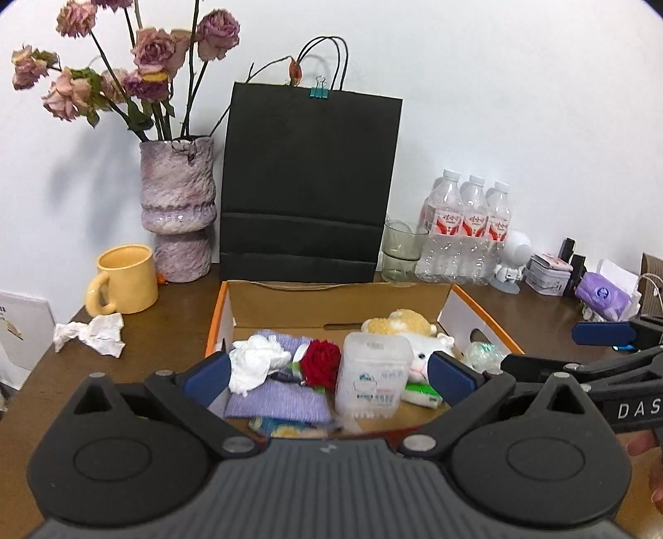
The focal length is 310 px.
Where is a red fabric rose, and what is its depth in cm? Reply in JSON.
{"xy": [320, 363], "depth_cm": 30.8}
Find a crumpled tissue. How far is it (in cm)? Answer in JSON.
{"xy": [91, 334], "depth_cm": 31.3}
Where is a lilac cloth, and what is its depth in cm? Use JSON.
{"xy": [275, 400], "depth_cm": 27.8}
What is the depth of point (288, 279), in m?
0.50
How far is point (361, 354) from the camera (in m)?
0.27
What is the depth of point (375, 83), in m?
0.47
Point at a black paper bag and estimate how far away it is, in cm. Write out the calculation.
Pixel: (306, 183)
Edges: (222, 179), (389, 194)
Size in the image = √((389 − 222)² + (194 − 179)²) = 168 px
Actual size ≈ 25.2 cm
Distance = focal length × actual size / size in the image = 310 × 25.2 / 168 = 46.5 cm
